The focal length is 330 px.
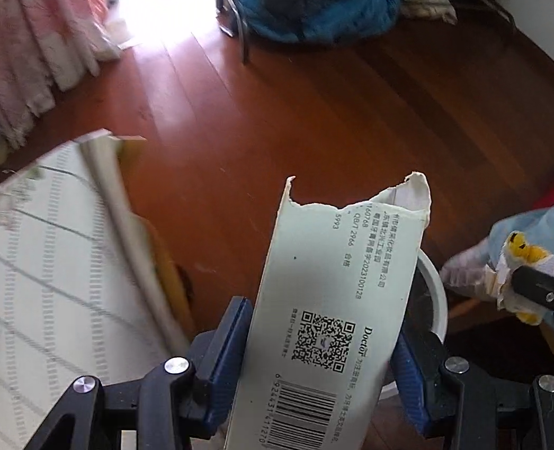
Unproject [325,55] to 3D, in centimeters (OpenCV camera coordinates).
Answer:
(15.2, -57.7, 99.5)

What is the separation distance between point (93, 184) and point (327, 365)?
30.5cm

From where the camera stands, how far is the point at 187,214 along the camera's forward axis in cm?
75.4

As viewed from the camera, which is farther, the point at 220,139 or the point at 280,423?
the point at 220,139

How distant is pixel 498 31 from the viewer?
46.48 inches

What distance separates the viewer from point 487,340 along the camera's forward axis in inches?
23.08

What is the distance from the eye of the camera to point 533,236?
0.259m

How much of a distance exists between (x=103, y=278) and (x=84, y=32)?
1043 mm

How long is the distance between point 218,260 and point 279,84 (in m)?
0.566

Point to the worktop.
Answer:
(21,261)

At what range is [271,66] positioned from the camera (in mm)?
964

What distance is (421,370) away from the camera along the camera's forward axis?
0.073m

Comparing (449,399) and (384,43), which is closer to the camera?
(449,399)

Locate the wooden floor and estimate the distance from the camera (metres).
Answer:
[366,113], 0.885 metres

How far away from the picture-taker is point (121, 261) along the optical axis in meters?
0.277

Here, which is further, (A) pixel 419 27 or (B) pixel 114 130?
(A) pixel 419 27

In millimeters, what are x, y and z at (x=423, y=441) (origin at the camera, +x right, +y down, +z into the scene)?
(295, 469, 532)

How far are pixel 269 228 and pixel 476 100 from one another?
864 mm

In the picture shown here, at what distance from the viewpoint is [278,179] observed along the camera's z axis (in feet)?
2.594

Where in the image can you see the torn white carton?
(328, 325)
